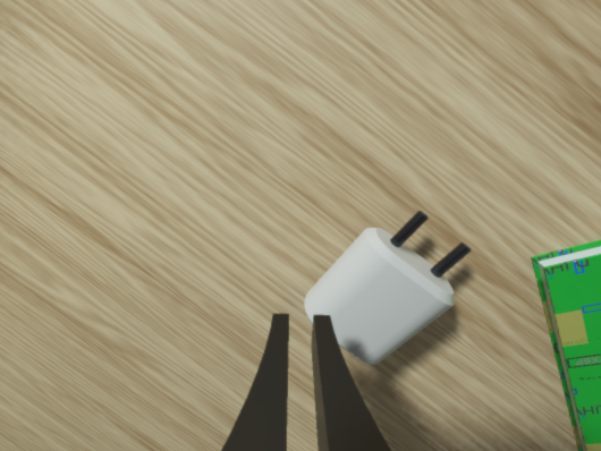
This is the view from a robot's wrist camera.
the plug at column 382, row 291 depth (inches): 4.0
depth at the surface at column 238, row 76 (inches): 4.3
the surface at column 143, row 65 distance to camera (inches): 4.5
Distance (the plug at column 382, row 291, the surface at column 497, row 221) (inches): 2.0
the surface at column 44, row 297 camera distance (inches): 7.0
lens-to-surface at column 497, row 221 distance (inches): 4.3
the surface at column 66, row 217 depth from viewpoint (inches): 5.9
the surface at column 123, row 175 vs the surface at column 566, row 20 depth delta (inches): 1.8
